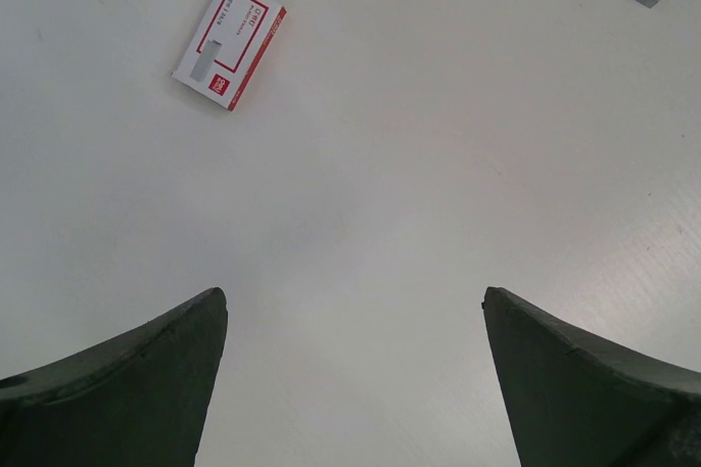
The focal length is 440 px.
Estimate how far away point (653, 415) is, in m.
0.07
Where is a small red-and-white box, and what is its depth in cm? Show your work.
Pixel: (241, 21)
Opposite edges: (199, 26), (260, 60)
Size in the image = sqrt((260 - 199)^2 + (60 - 26)^2) = 70 px
Physical size: about 4.1 cm
Depth = focal length * physical size / size in the image = 440 * 4.1 / 70 = 25.8 cm
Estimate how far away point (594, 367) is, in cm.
8.2
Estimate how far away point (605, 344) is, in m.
0.10
